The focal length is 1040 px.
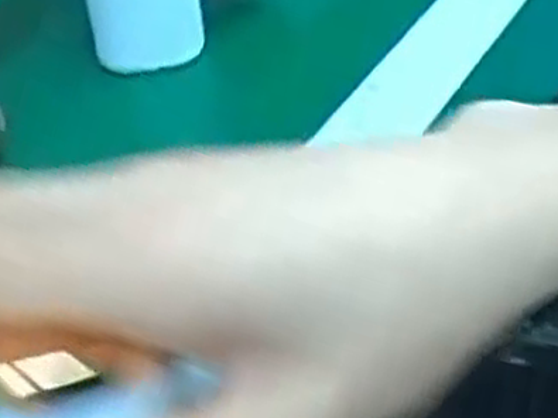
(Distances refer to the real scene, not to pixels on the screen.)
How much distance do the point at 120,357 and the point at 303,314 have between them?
0.039 metres

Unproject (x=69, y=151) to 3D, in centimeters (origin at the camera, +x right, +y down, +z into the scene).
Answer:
(-10.5, -2.9, 51.9)

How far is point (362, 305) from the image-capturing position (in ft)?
0.734

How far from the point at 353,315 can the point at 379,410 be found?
0.072 feet

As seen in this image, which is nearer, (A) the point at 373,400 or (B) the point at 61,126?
(A) the point at 373,400

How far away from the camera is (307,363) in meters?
0.223

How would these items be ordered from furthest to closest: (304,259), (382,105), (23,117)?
(23,117)
(382,105)
(304,259)

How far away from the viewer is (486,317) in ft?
0.752

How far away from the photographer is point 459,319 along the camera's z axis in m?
0.228

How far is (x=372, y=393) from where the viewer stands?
0.743ft

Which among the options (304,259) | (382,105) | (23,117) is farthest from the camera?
(23,117)

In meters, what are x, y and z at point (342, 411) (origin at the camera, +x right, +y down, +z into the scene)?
(0.014, 0.044, 0.226)

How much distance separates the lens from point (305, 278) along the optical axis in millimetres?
220

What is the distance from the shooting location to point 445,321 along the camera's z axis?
22.8 cm

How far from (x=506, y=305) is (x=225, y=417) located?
0.066m

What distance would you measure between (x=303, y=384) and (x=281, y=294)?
0.069 feet

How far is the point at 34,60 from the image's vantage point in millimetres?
530

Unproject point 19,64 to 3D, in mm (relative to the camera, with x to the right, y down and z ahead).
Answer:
(-131, -73, 521)

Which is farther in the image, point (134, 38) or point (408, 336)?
point (134, 38)

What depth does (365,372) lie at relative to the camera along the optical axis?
22.6 centimetres

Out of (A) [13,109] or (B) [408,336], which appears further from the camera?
(A) [13,109]

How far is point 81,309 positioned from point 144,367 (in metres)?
0.018
